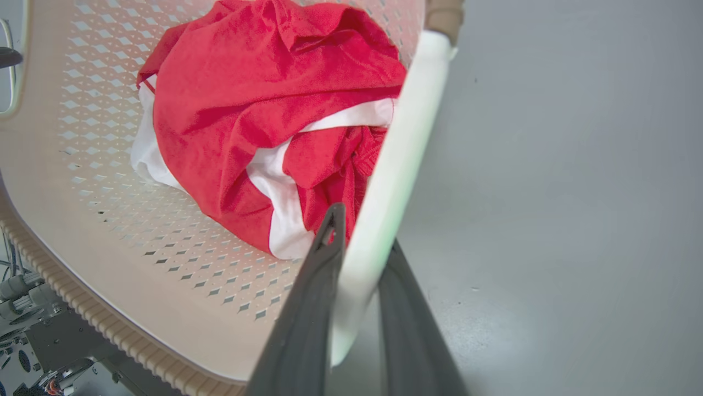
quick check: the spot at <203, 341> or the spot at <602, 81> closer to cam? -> The spot at <203, 341>
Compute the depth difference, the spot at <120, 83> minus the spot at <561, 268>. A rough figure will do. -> About 5 centimeters
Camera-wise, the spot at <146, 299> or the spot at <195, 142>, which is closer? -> The spot at <146, 299>
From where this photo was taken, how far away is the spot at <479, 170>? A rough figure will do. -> About 23 centimeters
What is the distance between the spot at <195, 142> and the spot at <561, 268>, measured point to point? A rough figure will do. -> About 32 centimeters
